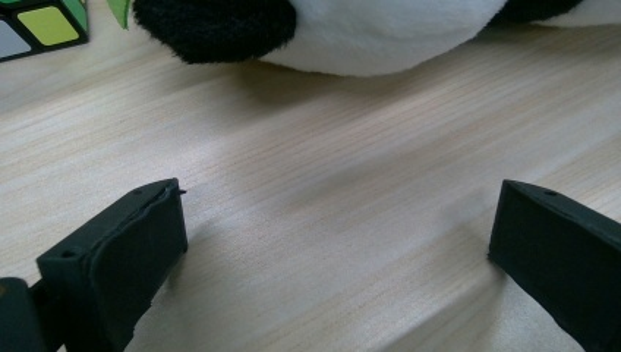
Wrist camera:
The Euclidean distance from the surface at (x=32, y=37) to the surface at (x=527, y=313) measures 7.8 inches.
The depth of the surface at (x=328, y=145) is 4.4 inches.
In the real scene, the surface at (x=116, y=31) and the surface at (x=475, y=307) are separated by 6.8 inches, point to point.
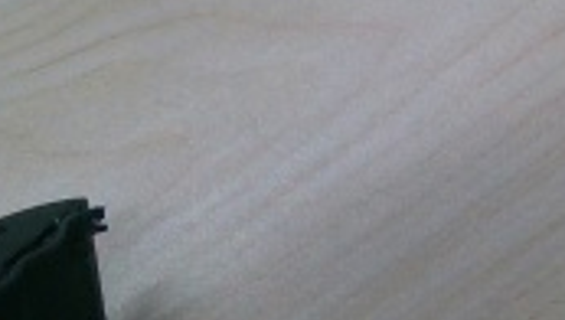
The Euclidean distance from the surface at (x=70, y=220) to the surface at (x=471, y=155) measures 2.3 inches.
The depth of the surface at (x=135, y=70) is 4.8 inches.
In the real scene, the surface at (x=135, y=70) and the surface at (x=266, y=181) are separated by 1.2 inches, point to point.
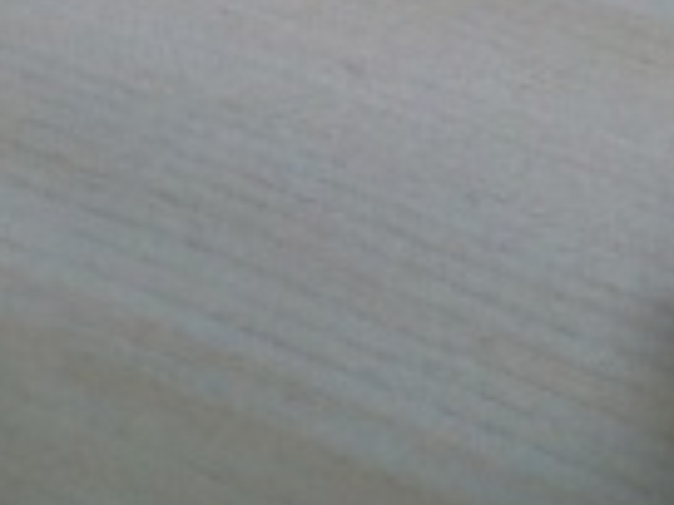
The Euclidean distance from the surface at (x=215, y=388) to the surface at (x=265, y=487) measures 0.4 inches.
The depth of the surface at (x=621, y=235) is 4.3 inches.
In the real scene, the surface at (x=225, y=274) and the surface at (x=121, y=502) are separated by 0.9 inches, point to point.
